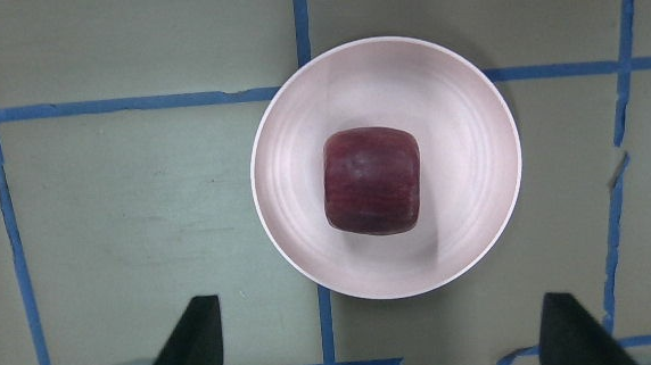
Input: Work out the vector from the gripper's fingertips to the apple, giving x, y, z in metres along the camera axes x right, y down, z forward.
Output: 0.007, -0.050, 0.175
